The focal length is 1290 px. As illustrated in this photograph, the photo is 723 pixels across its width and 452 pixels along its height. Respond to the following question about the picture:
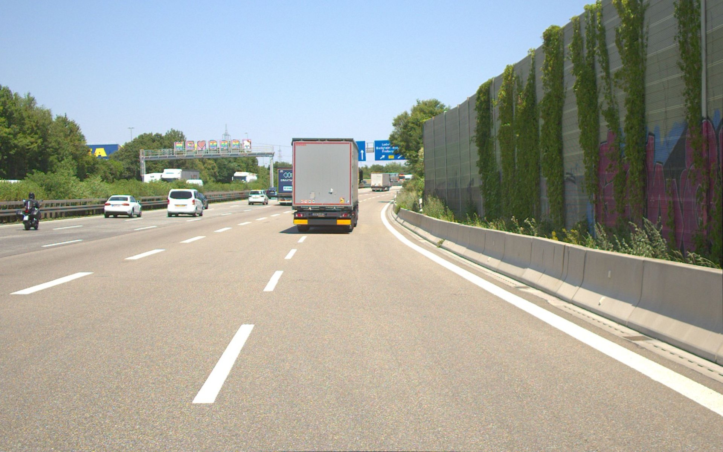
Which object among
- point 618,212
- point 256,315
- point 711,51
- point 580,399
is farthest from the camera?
point 618,212

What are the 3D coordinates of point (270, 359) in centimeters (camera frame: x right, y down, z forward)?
(-86, 133, 1245)

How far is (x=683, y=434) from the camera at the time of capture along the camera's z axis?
28.0 ft

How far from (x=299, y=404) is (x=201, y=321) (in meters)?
6.87

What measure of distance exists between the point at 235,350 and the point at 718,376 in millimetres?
4828

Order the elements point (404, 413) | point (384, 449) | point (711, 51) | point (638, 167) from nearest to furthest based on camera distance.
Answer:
point (384, 449) < point (404, 413) < point (711, 51) < point (638, 167)

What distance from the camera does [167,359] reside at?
12.5 metres

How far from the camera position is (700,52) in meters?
20.1

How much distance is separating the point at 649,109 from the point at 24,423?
54.4 feet

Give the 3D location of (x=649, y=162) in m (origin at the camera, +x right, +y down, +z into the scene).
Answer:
(5.24, -1.06, 23.30)

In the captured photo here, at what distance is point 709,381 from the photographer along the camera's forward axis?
11057 mm

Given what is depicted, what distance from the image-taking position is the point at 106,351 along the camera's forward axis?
13090mm

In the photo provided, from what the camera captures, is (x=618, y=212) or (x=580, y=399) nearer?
(x=580, y=399)

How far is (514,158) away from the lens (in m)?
39.9

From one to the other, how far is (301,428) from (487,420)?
1353mm

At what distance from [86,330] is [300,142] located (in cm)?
3790

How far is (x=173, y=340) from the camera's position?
14.1m

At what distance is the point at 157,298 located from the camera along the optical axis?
20.0 metres

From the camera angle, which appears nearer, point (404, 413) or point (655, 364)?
point (404, 413)

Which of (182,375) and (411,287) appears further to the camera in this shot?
(411,287)

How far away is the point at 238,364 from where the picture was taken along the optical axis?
39.7 feet

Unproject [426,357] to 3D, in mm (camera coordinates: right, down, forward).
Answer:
(659, 1324, 12670)

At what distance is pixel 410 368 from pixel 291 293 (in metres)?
9.47
